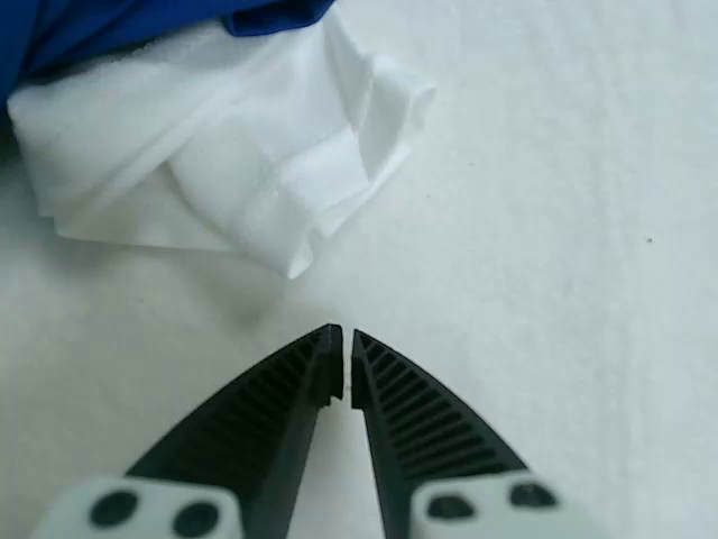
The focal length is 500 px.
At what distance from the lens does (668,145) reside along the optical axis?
0.143 meters

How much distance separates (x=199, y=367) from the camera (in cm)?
13.7

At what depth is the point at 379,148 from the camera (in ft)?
0.463

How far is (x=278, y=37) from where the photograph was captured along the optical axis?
0.467ft

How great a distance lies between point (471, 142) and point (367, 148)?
0.096 ft

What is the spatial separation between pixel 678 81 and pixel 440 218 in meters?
0.079

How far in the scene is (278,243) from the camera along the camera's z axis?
0.137m

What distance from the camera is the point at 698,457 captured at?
5.33 inches

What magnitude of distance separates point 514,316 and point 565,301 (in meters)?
0.015

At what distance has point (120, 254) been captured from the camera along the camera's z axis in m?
0.140

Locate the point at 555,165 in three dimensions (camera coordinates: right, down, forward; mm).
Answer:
(52, -29, 142)

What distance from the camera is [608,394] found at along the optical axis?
13.7cm

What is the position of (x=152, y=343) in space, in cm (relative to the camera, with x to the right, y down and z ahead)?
(-5.9, 2.0, 13.8)

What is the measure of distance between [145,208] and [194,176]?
1.7 cm
